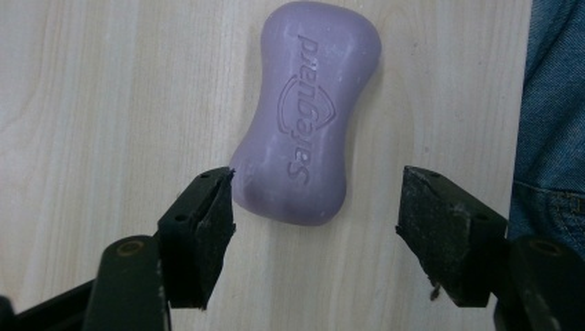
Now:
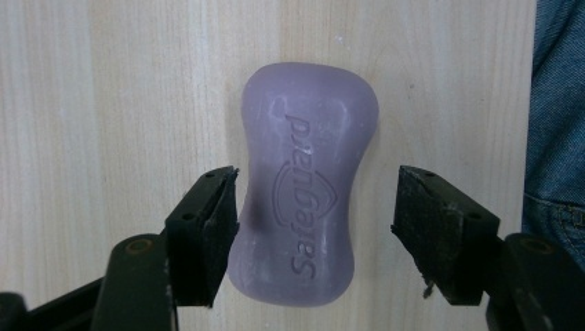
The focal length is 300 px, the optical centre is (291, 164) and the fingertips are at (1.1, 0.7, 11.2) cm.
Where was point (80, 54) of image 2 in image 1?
out of view
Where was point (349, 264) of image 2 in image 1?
[342, 185]
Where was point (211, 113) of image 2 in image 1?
[234, 50]
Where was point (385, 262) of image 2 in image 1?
[377, 209]
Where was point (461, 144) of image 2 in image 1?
[458, 101]
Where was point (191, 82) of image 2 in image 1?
[220, 22]
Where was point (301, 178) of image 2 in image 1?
[305, 91]
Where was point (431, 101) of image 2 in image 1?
[432, 59]
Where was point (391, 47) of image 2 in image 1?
[399, 9]
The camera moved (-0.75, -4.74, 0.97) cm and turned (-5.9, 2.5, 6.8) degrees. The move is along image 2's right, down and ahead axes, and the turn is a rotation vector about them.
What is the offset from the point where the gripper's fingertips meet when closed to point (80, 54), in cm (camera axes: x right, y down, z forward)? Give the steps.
Same point in image 1: out of view, so can't triangulate
Depth by eye ~ 13.5 cm
Right of the camera = (x - centre x) * depth / focal length = (80 - 291) * 13.5 / 300 = -9.5 cm
Down from the camera = (y - centre y) * depth / focal length = (54 - 164) * 13.5 / 300 = -5.0 cm
Offset = (right, down, depth) - fingertips = (-9.5, -5.0, 13.5) - (1.1, 0.7, 11.2) = (-10.6, -5.7, 2.3) cm
Between the fingers? no
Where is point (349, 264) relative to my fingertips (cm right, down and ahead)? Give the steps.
Same point in image 1: (342, 185)
Lens distortion: small
Corrected for the turn = (342, 185) rotated by (5.9, -2.5, -6.8) degrees = (329, 149)
Parallax in y = 149 - 264 = -115 px
Pixels from centre = 149 - 164 = -15 px
Depth = (focal length * move down - pixels from centre * move ahead) / parallax = (300 * (-4.74) - (-15) * 0.97) / (-115) = (-1422 - (-14.55)) / (-115) = -1407.45 / (-115) = 12.2 cm
Right of the camera = (x - centre x) * depth / focal length = (349 - 291) * 12.2 / 300 = 2.4 cm
Down from the camera = (y - centre y) * depth / focal length = (264 - 164) * 12.2 / 300 = 4.1 cm
Offset = (right, down, depth) - fingertips = (2.4, 4.1, 12.2) - (1.1, 0.7, 11.2) = (1.3, 3.4, 1.0) cm
Between the fingers? no
